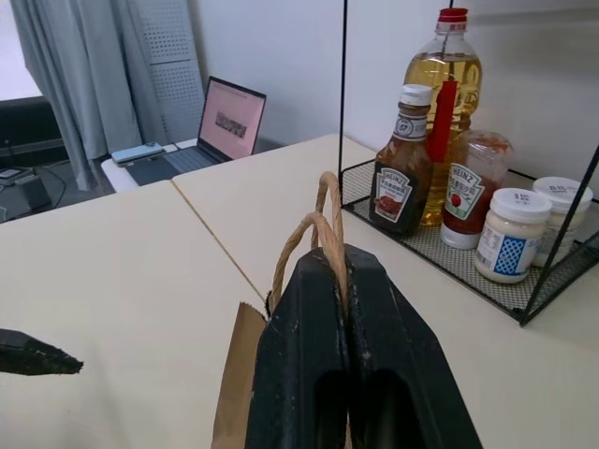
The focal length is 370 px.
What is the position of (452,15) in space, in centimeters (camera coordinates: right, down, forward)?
(17.9, -23.8, 41.5)

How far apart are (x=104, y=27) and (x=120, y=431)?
1.319 metres

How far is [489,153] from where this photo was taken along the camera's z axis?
1.328 ft

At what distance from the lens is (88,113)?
50.30 inches

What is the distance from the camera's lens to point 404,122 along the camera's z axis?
43.1cm

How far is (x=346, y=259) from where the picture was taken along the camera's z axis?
0.264ft

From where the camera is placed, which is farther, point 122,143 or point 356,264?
point 122,143

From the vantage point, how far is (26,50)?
46.72 inches

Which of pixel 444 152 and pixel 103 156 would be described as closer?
pixel 444 152

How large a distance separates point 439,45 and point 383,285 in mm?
453

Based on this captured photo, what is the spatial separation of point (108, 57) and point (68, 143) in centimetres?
34.9

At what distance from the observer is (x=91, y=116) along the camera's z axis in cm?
128.8

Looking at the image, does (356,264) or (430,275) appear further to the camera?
(430,275)

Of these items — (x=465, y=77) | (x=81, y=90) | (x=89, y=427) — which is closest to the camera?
(x=89, y=427)

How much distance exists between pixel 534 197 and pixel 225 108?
2.941 feet

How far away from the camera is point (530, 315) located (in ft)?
1.242

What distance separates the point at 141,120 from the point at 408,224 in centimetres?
125.2

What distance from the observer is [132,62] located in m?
1.308

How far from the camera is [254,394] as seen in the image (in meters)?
0.058

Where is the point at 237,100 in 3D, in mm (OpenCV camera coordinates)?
(-164, -351, 1040)

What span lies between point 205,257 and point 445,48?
392mm

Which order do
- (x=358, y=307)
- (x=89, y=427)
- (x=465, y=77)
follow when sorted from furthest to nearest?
(x=465, y=77) > (x=89, y=427) > (x=358, y=307)

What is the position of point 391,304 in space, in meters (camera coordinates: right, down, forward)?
(0.018, 0.015, 0.068)
